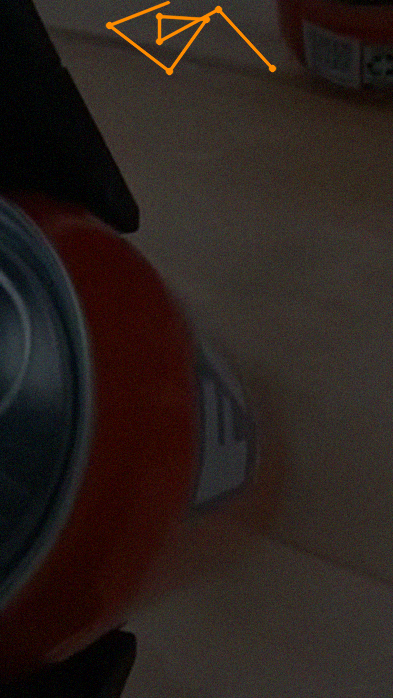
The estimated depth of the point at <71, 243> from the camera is 0.072 m.
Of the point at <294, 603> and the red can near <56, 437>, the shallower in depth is the red can near <56, 437>.
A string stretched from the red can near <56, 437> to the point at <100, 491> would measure 0.008 m.
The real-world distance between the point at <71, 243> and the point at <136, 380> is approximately 0.017 m.
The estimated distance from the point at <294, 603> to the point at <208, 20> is 0.182 m.
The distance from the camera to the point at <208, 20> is 0.205 m.
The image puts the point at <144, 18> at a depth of 0.211 m.
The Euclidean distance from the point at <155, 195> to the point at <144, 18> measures 0.064 m.
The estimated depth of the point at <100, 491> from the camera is 0.069 m.
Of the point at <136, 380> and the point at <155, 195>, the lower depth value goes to the point at <136, 380>.
